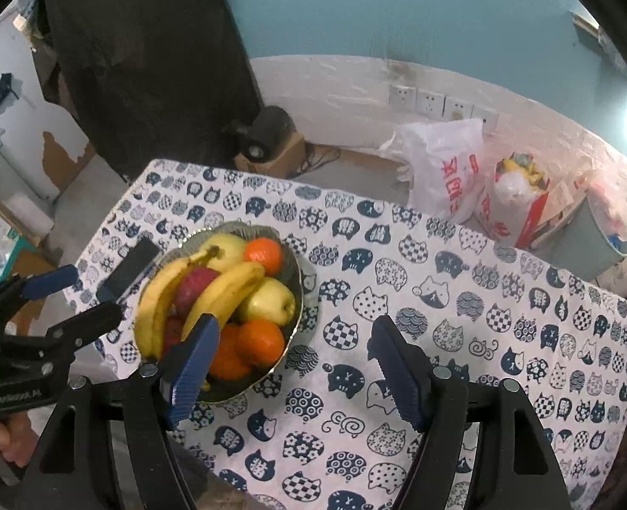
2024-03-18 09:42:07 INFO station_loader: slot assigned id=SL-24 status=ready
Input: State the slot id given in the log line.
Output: SL-24
Input: Which lies at a shorter distance from the camera: the point at <212, 393> or the point at <432, 80>?
Output: For the point at <212, 393> versus the point at <432, 80>, closer to the camera is the point at <212, 393>.
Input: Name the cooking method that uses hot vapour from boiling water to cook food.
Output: Steaming
Input: Looking from the camera, how much further away is the point at <274, 49> than the yellow-green apple seen at <270, 303> (mm)?
Output: Compared with the yellow-green apple seen at <270, 303>, the point at <274, 49> is farther from the lens by 402 millimetres.
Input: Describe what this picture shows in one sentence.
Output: A bowl of bananas, apples and oranges sits on a table covered with a cat-print cloth, with black gripper fingers in the foreground and bags by the wall behind.
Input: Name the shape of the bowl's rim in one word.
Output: Round
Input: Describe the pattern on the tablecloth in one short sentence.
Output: It is white with rows of small dark blue and grey cartoon cats, some of them checked or spotted.
Input: How far is the point at <289, 69> from me, looking through this camera (mm)?
Output: Measured from the camera, the point at <289, 69> is 723 millimetres away.
Input: Give the depth of the point at <184, 330> relative to the camera. (Unit: mm)
Output: The point at <184, 330> lies at roughly 224 millimetres from the camera.
